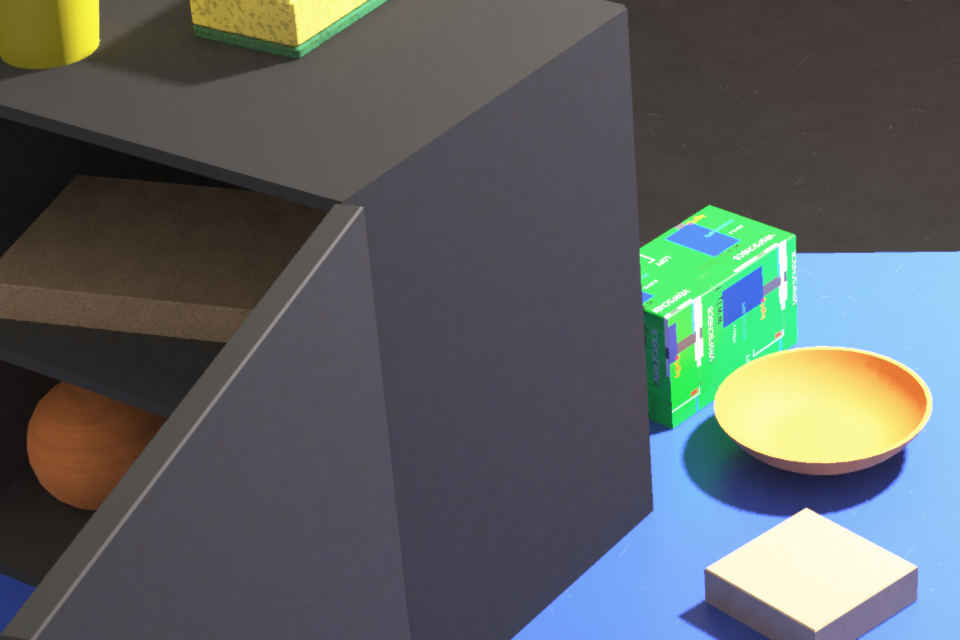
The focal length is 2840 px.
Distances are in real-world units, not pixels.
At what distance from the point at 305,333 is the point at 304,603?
0.402ft

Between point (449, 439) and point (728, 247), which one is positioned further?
point (728, 247)

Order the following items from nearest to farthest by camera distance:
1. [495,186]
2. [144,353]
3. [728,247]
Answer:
[495,186], [144,353], [728,247]

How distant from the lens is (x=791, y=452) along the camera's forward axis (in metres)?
1.609

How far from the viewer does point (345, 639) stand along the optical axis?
4.263 feet

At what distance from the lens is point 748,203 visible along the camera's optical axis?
3303mm

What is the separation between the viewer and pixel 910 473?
5.215 feet

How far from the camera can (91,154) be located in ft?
5.321

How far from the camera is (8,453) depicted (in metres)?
1.627

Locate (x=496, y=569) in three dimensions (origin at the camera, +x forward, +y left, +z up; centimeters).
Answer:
(145.5, -0.8, -12.8)

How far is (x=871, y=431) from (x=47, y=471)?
0.465m

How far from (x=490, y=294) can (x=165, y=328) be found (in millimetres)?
188

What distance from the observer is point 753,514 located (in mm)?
1566

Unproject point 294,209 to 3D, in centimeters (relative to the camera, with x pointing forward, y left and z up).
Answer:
(153.6, 10.0, 6.0)

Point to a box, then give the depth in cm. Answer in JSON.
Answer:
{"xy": [152, 257], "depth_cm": 150.2}

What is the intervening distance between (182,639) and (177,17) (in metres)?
0.436

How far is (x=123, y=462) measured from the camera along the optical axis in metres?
1.566
